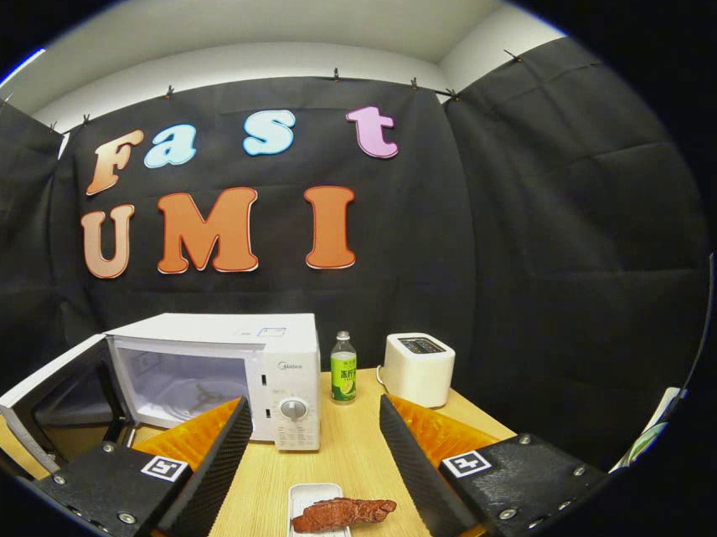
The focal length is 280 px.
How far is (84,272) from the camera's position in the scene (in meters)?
0.578

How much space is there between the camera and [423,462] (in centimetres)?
7.5

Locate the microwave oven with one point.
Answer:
(213, 367)

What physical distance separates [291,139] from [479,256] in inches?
32.51

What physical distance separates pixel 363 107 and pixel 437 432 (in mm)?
1125

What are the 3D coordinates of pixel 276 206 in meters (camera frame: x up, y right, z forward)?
(0.226, -0.250, 0.791)

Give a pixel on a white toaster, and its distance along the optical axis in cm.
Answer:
(417,369), 49.9 cm

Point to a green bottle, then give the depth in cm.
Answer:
[343,379], 55.1 cm

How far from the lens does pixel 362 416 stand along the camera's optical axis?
0.495 metres

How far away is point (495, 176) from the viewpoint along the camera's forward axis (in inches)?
33.85

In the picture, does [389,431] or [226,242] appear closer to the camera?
[389,431]

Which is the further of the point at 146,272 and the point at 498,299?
the point at 498,299

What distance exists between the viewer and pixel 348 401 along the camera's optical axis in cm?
55.2

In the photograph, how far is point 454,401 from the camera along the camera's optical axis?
52.7cm

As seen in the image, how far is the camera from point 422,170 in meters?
0.916

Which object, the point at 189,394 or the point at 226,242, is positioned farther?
the point at 226,242

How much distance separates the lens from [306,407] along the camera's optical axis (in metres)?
0.344

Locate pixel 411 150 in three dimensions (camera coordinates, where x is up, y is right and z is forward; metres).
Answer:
(0.501, 0.217, 0.913)

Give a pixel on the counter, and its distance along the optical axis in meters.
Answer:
(351, 452), 0.365 meters

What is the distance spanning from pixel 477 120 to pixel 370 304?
97.0 cm

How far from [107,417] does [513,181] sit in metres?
1.282
